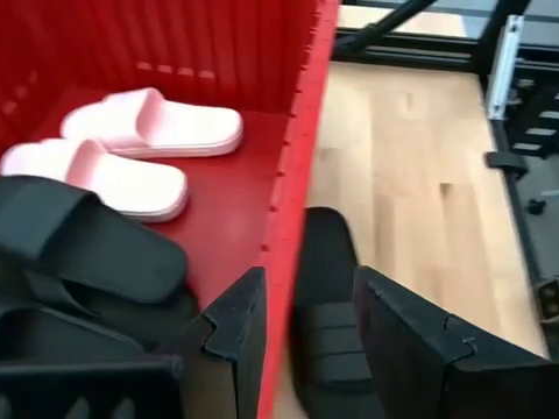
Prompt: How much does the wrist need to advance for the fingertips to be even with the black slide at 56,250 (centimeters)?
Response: Something like 22.9 centimeters.

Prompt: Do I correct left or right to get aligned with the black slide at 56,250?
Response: Left, I think.

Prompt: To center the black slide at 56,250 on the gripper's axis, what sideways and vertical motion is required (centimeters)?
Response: Go 22.2 centimeters to the left and 10.1 centimeters down.

